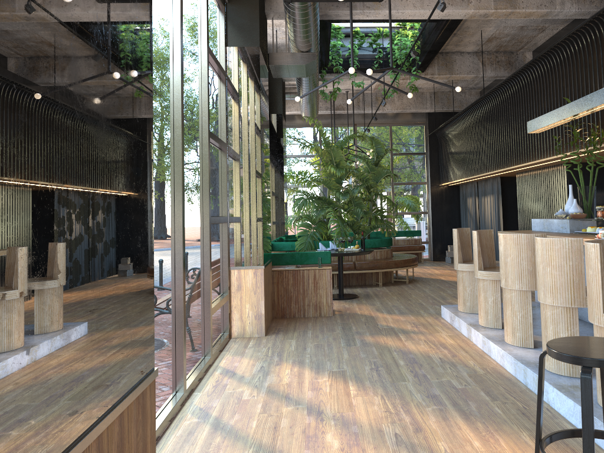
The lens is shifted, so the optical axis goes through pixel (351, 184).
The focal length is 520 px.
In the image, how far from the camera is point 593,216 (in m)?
5.96

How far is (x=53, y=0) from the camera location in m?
1.25

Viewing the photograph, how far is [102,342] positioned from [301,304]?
5.48 m

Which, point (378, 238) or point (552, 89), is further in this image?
point (378, 238)

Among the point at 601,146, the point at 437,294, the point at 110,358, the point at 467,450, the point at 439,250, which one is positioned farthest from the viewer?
the point at 439,250

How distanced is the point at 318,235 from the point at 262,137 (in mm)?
4062

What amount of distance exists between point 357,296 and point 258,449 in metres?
5.36

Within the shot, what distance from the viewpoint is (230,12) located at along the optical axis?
5997 mm

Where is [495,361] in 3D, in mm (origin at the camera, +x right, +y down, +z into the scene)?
(1261, 1551, 4583)

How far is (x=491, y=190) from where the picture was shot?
11.4 meters

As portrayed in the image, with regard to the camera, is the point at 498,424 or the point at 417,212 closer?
the point at 498,424

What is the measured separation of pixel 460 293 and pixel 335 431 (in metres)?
3.26

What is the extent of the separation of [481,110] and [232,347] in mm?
7158

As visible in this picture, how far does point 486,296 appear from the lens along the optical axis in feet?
17.3

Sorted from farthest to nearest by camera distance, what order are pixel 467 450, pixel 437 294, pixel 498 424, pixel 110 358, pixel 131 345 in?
1. pixel 437 294
2. pixel 498 424
3. pixel 467 450
4. pixel 131 345
5. pixel 110 358

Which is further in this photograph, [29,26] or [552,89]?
[552,89]

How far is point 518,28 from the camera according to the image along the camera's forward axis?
9.05 meters

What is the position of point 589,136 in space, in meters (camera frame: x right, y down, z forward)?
(2.66, -0.54, 5.87)

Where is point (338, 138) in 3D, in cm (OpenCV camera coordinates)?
(-38, -125, 1431)

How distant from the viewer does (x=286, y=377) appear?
431 centimetres

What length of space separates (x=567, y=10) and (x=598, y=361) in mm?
6052

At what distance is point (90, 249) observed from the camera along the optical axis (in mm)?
1416

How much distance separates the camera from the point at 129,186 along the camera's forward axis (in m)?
1.72
